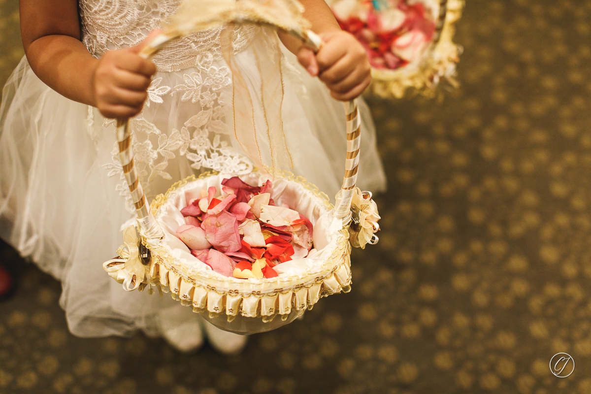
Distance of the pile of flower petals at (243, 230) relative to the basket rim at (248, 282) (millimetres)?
100 mm.
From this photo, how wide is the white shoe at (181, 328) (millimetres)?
68 mm.
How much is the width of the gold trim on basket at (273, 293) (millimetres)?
209 mm.
